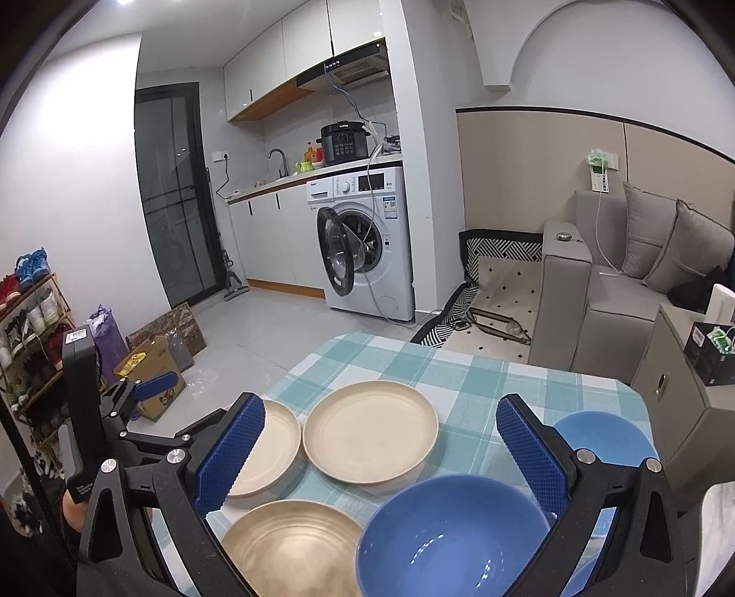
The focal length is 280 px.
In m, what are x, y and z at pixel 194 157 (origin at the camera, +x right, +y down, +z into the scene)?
(-1.628, -1.404, 1.760)

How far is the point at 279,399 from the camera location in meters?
0.486

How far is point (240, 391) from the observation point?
3.928ft

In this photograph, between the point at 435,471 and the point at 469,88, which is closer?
the point at 435,471

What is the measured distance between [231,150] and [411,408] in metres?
2.748

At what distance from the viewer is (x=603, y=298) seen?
82.9 centimetres

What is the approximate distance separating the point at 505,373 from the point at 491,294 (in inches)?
54.79

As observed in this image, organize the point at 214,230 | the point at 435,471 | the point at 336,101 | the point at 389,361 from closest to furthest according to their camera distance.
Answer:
the point at 435,471 < the point at 389,361 < the point at 336,101 < the point at 214,230

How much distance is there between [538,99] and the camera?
105.8 centimetres

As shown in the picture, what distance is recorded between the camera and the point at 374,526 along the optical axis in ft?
0.653

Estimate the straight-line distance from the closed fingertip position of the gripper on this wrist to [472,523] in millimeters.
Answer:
222

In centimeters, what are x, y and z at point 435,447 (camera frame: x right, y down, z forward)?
(7.7, 18.3, 36.2)

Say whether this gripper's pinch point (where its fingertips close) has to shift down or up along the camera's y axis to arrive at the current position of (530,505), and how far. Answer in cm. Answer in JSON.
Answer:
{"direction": "down", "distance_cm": 13.5}

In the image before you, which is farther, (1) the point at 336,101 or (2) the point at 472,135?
(1) the point at 336,101

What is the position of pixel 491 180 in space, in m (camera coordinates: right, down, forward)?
(0.667, -0.824, 1.456)

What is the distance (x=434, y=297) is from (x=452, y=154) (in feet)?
2.713

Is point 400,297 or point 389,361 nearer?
point 389,361

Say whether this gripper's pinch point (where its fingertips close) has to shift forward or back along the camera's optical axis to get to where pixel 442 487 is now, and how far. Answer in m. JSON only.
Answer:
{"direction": "forward", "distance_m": 0.103}

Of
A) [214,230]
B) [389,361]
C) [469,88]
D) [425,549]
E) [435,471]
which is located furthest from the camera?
[214,230]

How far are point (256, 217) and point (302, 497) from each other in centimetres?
221.1

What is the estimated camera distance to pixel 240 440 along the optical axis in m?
0.086

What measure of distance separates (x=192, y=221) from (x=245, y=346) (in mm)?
1364

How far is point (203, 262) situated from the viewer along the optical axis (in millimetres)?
2144

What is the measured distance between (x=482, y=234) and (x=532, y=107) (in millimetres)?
895

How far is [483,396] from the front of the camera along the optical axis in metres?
0.435

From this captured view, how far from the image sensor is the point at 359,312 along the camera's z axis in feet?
5.625

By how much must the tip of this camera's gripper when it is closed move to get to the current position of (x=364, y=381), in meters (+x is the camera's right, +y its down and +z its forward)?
(-0.027, 0.071, 0.336)
